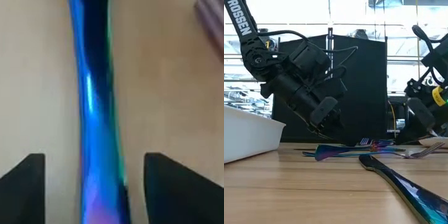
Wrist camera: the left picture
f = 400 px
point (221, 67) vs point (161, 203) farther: point (221, 67)
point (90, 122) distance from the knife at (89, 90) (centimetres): 1
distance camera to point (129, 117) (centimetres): 13
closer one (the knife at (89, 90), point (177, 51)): knife at (89, 90)
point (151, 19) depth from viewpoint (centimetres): 15
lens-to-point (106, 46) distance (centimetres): 13
